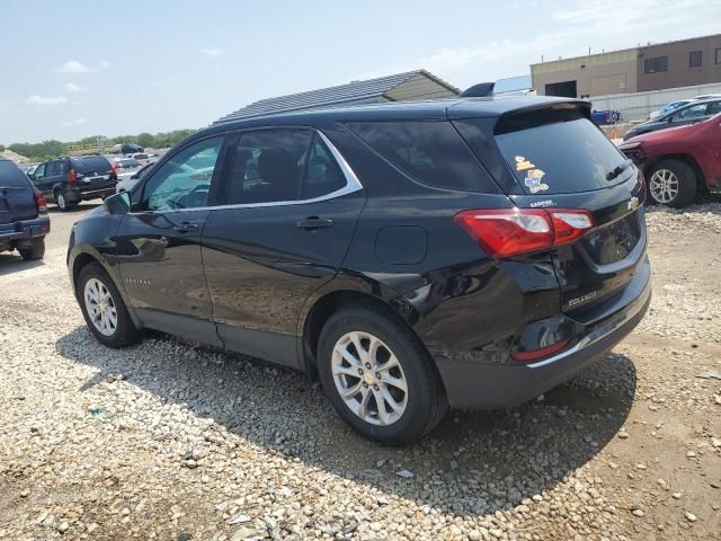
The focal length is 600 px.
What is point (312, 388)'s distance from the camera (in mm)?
4055

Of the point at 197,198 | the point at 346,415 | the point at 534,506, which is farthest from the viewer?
the point at 197,198

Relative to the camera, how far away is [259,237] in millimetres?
3535

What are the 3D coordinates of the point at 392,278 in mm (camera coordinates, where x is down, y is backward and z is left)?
(41, -2889, -155)

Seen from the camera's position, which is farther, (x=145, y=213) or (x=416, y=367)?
(x=145, y=213)

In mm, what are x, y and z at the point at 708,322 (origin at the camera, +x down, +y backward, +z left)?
(398, -4539, -2643)

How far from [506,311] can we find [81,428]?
276 cm

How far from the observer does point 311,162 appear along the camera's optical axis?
342 cm

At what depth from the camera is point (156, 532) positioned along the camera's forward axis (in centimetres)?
278

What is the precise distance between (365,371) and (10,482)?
6.72ft

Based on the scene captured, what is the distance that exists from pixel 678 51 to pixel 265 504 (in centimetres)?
6522

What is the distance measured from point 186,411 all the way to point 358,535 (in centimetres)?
169

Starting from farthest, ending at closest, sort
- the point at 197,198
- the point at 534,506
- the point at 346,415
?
the point at 197,198 > the point at 346,415 > the point at 534,506

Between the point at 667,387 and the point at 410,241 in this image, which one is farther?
the point at 667,387

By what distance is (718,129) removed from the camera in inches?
320

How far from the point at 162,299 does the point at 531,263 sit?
2.84 meters

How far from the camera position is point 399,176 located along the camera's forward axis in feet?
9.88

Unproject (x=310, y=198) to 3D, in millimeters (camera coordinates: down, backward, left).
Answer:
(-402, -3355, 282)

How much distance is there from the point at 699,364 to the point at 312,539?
2.76 m

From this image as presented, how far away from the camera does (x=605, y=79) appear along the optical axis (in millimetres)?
59938

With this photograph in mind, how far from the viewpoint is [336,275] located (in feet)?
10.2

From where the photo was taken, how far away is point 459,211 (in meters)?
2.74
